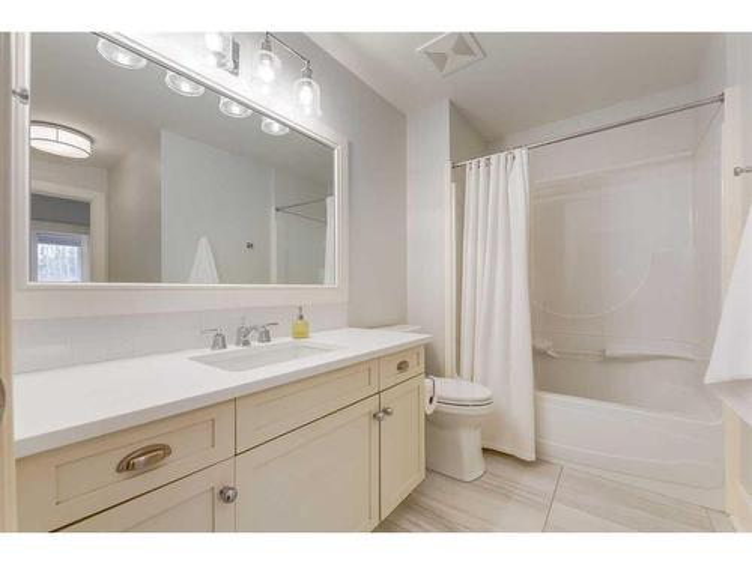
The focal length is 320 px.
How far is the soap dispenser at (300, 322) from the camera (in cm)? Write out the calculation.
Edges: (300, 306), (300, 339)
Real span: about 15.1 cm
Span in pixels = 339 - 306 = 33 px
Distance = focal length * real span / span in pixels = 320 * 15.1 / 33 = 146.4 cm
